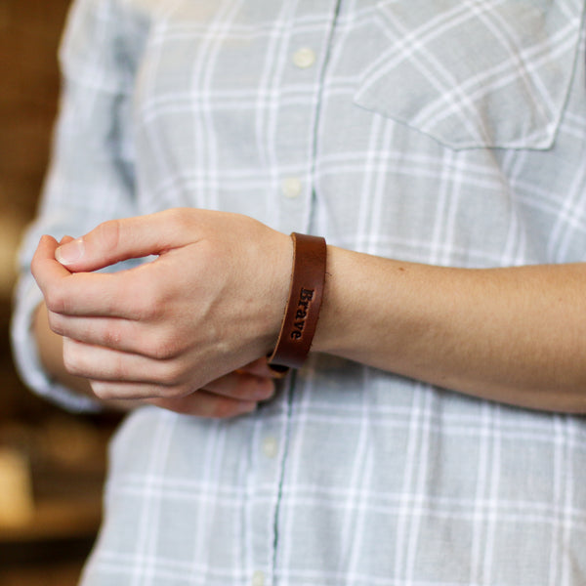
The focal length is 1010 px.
**Question:** how wide the leather bracelet is?
**Answer:** 1.4 cm

**Question:** What is the length of the leather bracelet at its widest or tallest, whichever is longer?
**Answer:** 5.9 cm

